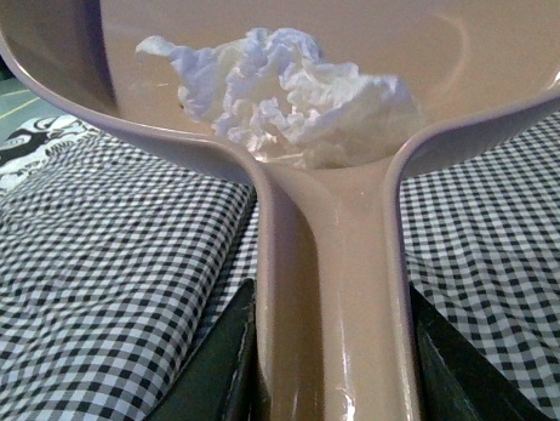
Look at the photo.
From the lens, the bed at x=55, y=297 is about 61.0 centimeters away.
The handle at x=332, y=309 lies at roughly 9.4 centimeters from the camera.
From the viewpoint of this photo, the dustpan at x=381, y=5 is 18.3 centimeters away.
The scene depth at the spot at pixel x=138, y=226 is 73.9 centimeters.
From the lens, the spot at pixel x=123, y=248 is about 69.0 centimeters away.
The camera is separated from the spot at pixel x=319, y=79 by 15.2 centimeters.
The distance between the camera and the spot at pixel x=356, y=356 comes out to 8.7 centimeters.
